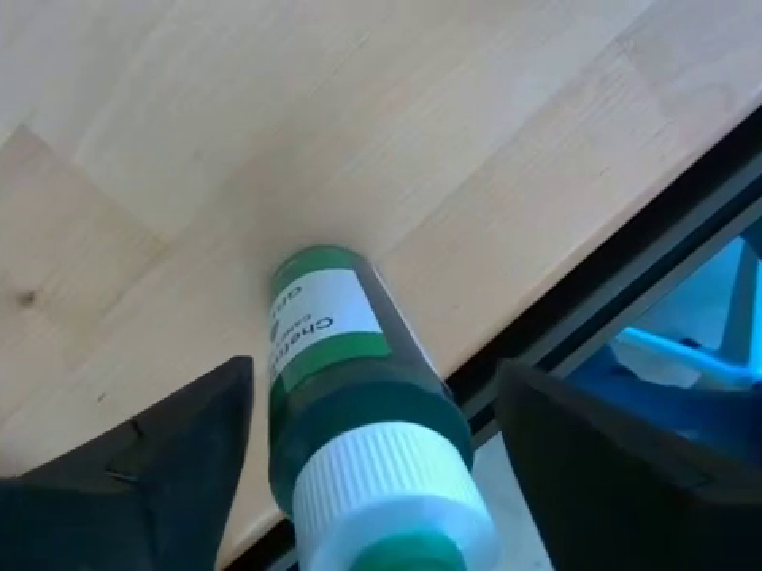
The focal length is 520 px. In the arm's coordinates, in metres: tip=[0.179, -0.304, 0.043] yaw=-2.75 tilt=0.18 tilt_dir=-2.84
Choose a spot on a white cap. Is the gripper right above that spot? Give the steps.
White cap: pixel (384, 484)
Where the gripper would land: (372, 380)
Gap right in the image ≈ -0.010 m (as if seen from straight overhead; perspective puts the point's pixel right of the landing spot)
Gap up in the image ≈ 0.012 m (as if seen from straight overhead; perspective puts the point's pixel below the landing spot)
Image right, in the arm's axes = (cos(yaw), sin(yaw)) = (cos(-2.75), sin(-2.75)) = (-0.924, -0.382)
Image up, in the arm's axes = (-sin(yaw), cos(yaw)) = (0.382, -0.924)
Move = gap right * image right + gap up * image up = -0.010 * (-0.924, -0.382) + 0.012 * (0.382, -0.924) = (0.014, -0.007) m
Target = tip + move = (0.179, -0.304) + (0.014, -0.007) = (0.193, -0.311) m
Length of the move = sqrt(0.014^2 + (-0.007)^2) = 0.016 m
Lined up (within 0.02 m)? 0.016 < 0.02, so yes
